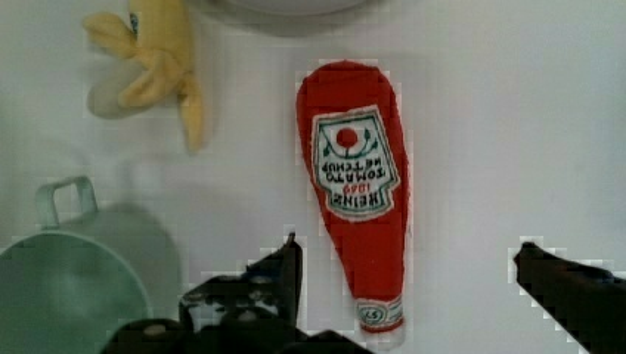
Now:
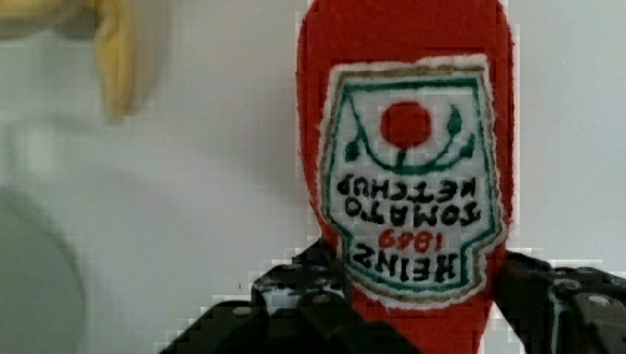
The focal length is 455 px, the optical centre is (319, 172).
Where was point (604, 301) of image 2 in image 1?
on the gripper
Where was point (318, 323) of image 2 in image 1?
on the gripper
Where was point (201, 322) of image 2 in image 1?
on the gripper
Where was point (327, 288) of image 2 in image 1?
on the gripper
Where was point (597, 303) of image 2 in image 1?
on the gripper
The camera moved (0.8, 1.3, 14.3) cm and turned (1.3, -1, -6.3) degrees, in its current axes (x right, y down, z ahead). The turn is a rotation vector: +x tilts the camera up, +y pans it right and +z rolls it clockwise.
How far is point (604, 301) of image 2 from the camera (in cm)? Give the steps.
Match in image 1: it moves with the camera, so can't triangulate
Estimated depth: about 10.9 cm
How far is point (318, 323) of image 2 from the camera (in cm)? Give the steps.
Match in image 1: it moves with the camera, so can't triangulate
Estimated depth: about 9.9 cm
